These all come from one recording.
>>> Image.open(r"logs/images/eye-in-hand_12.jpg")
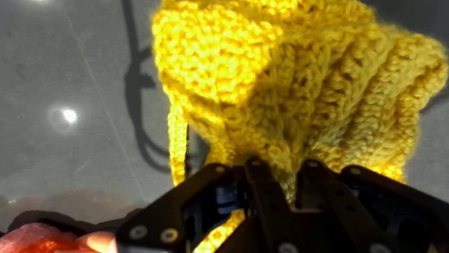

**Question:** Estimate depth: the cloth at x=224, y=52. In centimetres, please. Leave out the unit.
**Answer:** 12.0

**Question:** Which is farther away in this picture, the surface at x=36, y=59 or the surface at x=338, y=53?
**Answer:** surface at x=36, y=59

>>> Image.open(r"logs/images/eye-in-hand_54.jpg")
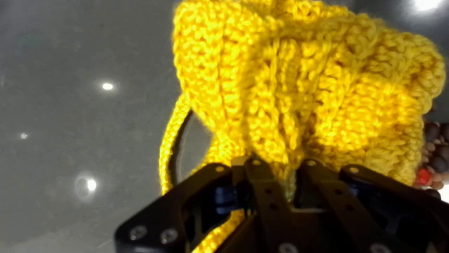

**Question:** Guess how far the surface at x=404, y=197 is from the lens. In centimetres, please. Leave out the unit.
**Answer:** 10.2

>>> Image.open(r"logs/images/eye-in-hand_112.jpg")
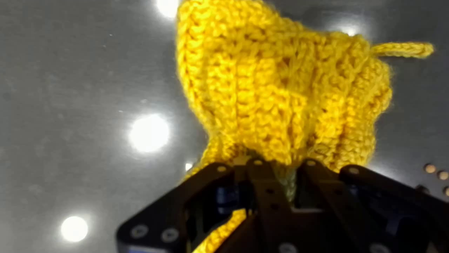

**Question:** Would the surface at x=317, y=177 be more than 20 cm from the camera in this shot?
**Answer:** nope

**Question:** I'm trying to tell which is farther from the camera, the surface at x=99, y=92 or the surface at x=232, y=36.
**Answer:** surface at x=99, y=92

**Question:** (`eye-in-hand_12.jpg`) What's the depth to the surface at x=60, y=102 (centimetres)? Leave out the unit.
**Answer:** 19.8

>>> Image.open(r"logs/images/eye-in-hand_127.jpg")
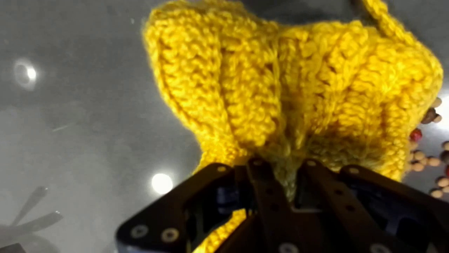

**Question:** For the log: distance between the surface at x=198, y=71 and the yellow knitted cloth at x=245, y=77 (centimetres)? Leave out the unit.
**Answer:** 2.4

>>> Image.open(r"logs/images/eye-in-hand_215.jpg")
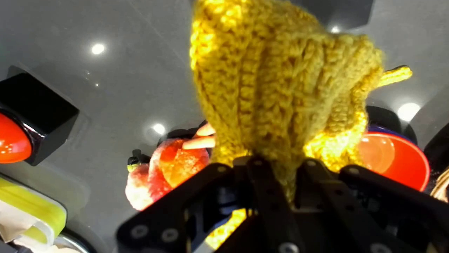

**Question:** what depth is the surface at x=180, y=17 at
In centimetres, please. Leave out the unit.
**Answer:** 31.7

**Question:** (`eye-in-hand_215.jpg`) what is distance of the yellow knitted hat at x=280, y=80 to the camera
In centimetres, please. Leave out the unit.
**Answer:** 13.1

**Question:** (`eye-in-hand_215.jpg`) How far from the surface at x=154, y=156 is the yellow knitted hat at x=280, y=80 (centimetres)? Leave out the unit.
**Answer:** 30.9

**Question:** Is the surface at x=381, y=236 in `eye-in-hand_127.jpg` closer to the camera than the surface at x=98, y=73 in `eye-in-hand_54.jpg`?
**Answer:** yep

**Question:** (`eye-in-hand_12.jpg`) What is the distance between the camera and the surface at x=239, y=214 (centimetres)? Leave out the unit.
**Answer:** 12.9

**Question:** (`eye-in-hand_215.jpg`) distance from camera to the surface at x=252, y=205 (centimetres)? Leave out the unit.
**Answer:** 10.8

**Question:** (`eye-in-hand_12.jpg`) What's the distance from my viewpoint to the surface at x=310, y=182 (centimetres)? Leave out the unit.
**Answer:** 11.1

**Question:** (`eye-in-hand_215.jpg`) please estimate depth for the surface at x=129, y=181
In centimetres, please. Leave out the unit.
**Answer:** 43.9

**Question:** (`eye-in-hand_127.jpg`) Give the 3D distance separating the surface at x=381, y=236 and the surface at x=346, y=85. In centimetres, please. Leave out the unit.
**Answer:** 8.5

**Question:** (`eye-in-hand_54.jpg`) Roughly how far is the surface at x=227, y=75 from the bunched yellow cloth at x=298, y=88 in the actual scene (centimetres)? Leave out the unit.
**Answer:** 3.6

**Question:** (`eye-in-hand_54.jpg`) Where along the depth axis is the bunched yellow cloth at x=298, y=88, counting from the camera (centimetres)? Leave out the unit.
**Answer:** 12.5

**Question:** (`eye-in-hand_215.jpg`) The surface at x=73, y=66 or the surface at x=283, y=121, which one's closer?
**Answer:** surface at x=283, y=121

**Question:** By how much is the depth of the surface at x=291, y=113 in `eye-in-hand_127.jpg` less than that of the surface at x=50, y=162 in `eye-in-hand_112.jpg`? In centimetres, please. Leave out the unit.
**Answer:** 7.1

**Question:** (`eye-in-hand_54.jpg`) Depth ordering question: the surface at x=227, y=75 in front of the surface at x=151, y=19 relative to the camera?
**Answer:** yep

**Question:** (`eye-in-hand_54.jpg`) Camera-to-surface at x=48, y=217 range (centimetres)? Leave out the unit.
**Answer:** 26.7

